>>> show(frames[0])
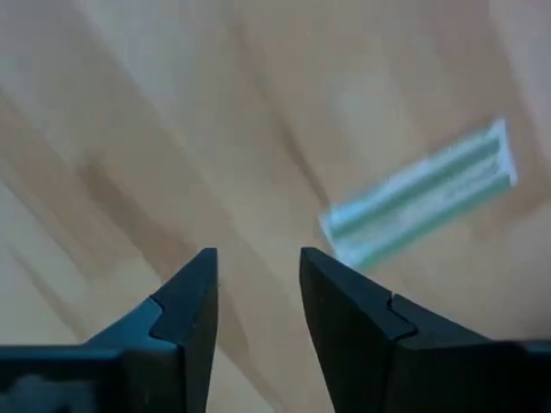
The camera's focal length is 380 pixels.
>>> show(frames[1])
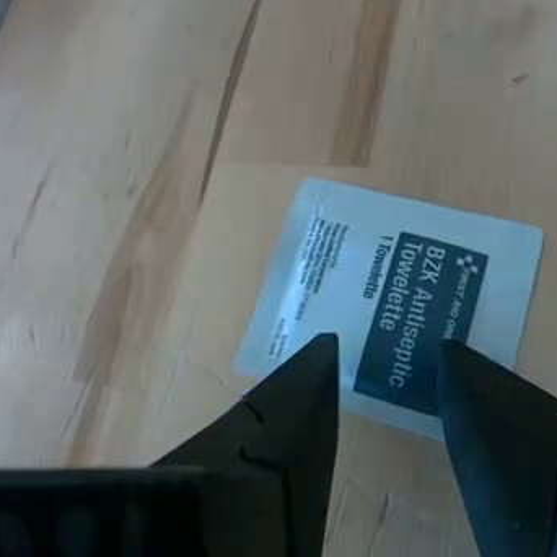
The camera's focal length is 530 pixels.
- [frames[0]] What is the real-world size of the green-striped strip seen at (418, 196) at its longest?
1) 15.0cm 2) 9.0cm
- 2
